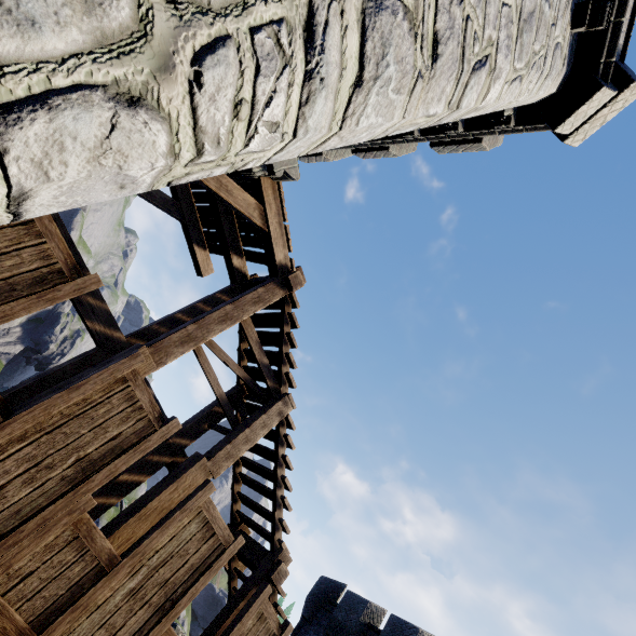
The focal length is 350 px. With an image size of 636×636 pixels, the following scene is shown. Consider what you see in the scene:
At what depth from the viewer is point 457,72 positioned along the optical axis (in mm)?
2914

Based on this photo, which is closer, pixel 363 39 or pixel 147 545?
pixel 363 39

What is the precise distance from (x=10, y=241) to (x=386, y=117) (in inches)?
135

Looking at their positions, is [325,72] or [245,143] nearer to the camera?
[245,143]

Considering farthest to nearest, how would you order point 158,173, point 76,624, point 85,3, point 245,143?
point 76,624 → point 245,143 → point 158,173 → point 85,3

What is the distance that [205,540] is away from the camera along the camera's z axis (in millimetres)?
4470

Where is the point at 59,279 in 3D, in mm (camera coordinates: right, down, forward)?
(-2576, -384, 3382)

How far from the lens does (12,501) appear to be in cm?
308

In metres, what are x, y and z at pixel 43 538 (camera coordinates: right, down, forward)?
(-2.64, 2.12, 3.20)

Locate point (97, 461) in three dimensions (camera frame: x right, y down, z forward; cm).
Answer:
(-235, 153, 358)

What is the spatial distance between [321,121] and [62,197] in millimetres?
1344

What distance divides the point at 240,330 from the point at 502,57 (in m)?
6.05

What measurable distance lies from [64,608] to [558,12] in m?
9.23

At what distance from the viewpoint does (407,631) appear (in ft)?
41.2

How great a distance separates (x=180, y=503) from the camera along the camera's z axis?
4.27 metres

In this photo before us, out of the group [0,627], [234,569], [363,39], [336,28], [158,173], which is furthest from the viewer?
[234,569]

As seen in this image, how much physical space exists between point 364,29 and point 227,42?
98cm

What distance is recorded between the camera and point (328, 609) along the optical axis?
50.6ft

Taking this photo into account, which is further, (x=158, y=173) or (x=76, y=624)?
(x=76, y=624)

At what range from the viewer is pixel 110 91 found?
3.59ft

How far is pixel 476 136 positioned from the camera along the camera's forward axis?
26.3 feet

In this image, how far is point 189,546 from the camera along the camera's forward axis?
4310 millimetres

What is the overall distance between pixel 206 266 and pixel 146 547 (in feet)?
19.0
